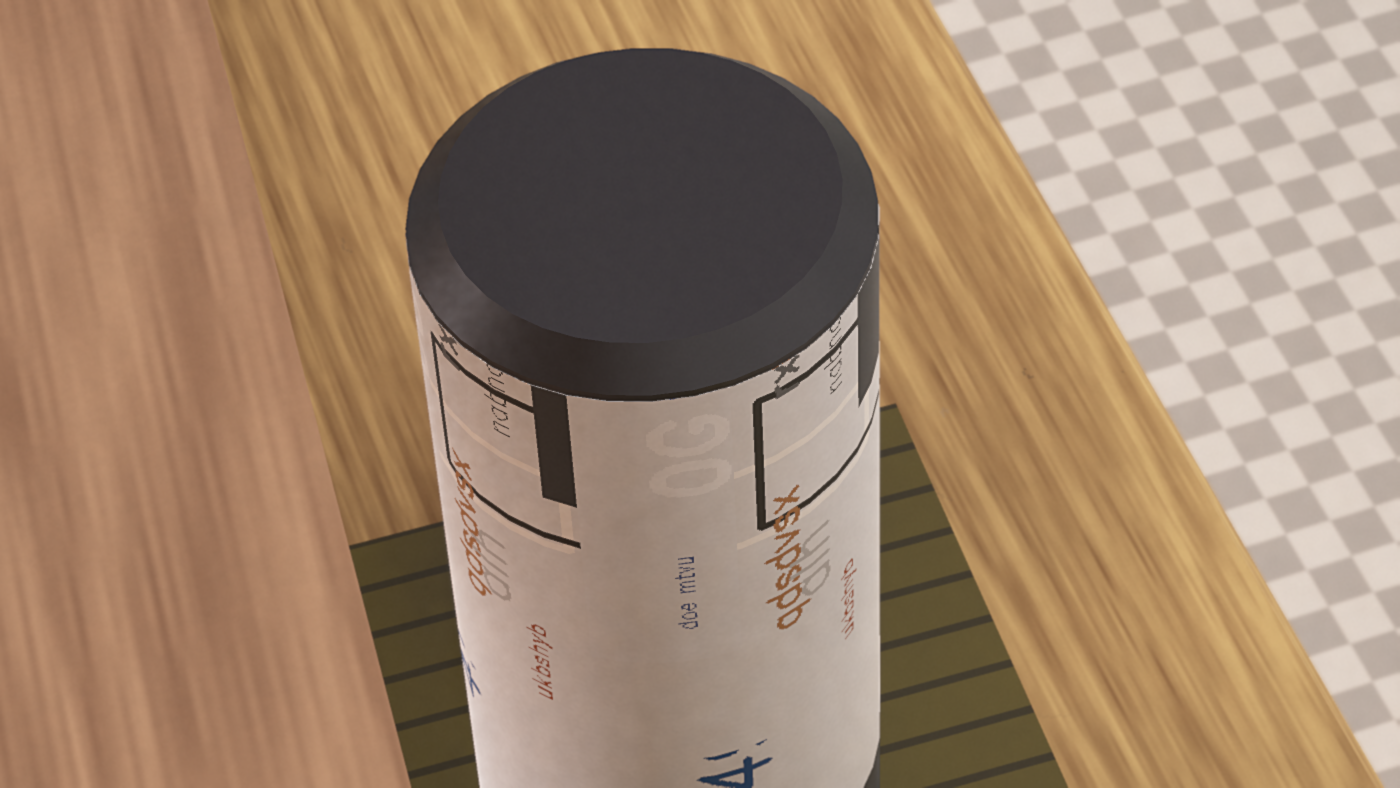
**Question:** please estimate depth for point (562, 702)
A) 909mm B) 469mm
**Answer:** B

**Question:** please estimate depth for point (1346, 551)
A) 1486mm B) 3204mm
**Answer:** A

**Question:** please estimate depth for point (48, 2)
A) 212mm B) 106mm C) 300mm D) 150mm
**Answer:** C

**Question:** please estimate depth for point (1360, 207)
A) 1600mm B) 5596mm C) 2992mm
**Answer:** A

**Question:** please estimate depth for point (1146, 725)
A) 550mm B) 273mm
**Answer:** A

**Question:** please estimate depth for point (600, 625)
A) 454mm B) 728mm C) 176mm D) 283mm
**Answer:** A

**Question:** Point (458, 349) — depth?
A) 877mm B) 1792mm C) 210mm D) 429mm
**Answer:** D

